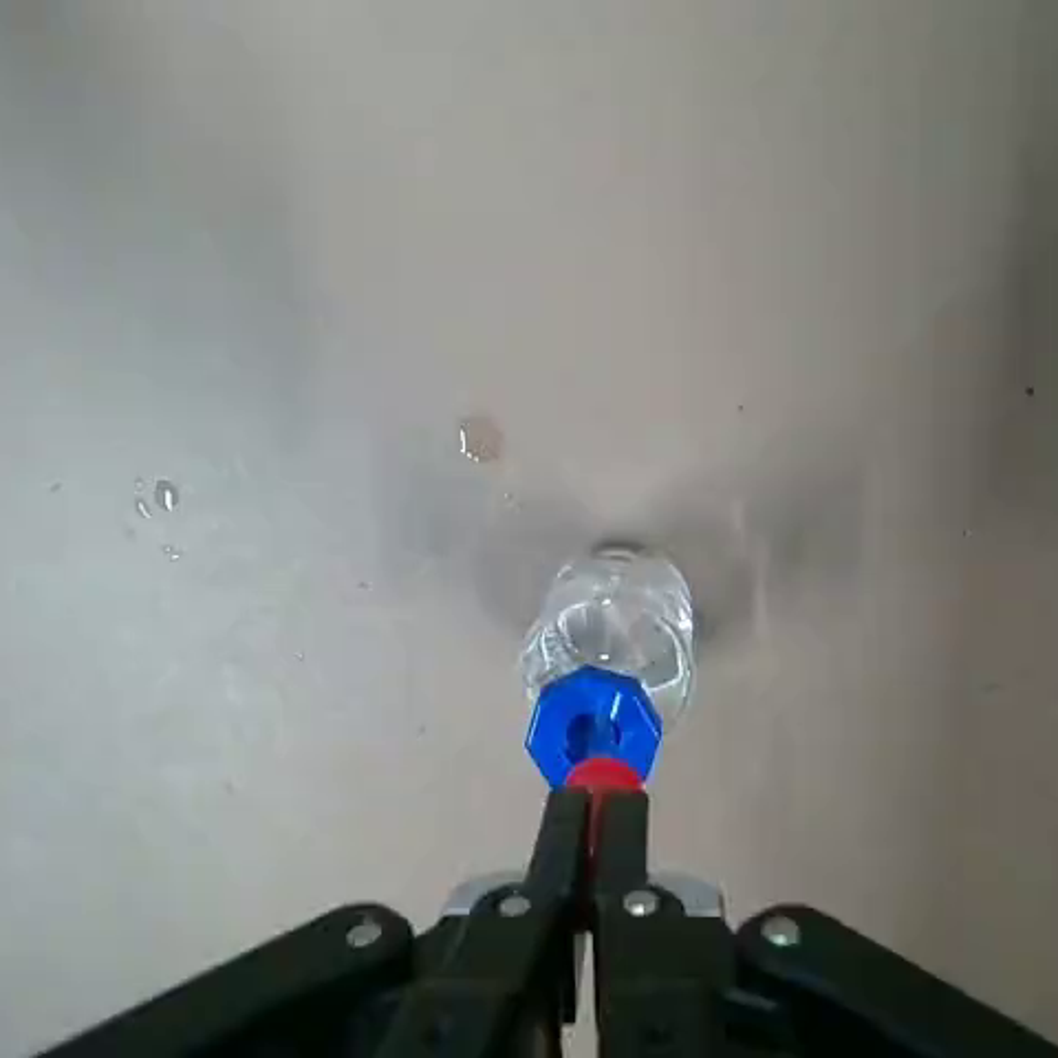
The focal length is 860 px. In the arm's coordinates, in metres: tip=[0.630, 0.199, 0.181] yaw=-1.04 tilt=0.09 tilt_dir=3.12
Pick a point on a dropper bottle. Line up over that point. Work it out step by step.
Dropper bottle: at (613, 627)
Going straight down, the gripper lands at: (630, 687)
Gap right in the image ~ -0.008 m
Gap up in the image ~ 0.005 m
Image right, in the arm's axes = (cos(yaw), sin(yaw)) = (cos(-1.04), sin(-1.04)) = (0.506, -0.862)
Image up, in the arm's axes = (-sin(yaw), cos(yaw)) = (0.862, 0.506)
Move = gap right * image right + gap up * image up = -0.008 * (0.506, -0.862) + 0.005 * (0.862, 0.506) = (0.000, 0.009) m
Target = tip + move = (0.630, 0.199) + (0.000, 0.009) = (0.630, 0.208) m
Distance to move = sqrt(0.000**2 + 0.009**2) = 0.009 m
Lined up before moving (within 0.02 m)? 0.009 < 0.02, so yes
